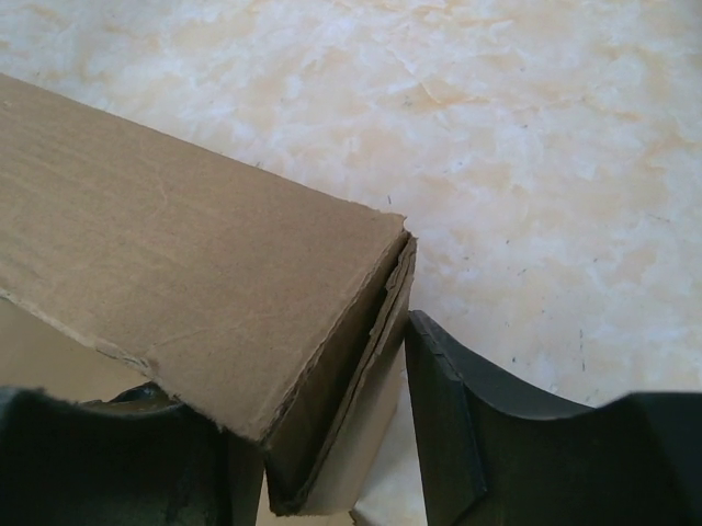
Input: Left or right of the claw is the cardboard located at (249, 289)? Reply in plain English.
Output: Should be left.
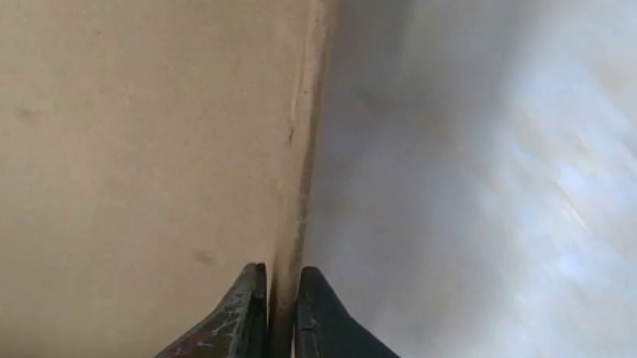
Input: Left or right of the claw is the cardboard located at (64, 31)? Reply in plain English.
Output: Should be left.
